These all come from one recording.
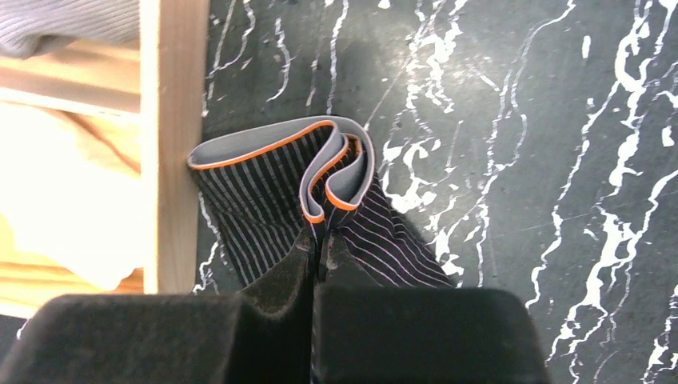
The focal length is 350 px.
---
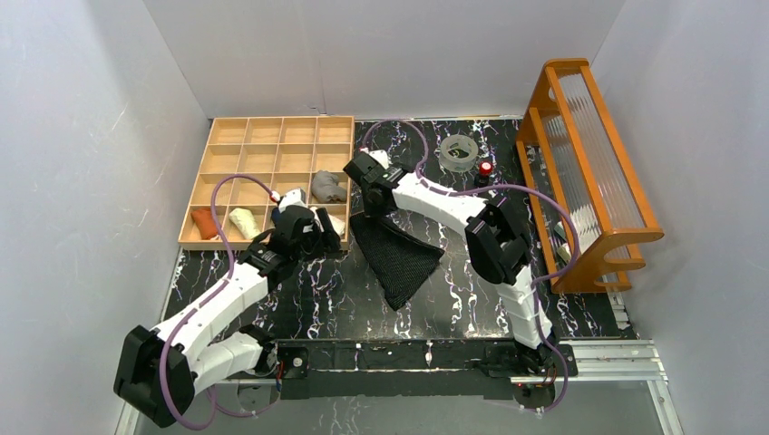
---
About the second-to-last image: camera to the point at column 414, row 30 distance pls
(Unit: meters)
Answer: About 0.171 meters from the camera.
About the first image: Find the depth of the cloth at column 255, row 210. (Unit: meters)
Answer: Approximately 0.195 meters.
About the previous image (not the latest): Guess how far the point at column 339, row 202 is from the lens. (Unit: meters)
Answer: Depth: 0.139 meters.
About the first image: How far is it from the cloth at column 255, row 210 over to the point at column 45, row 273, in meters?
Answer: Just about 0.130 meters.
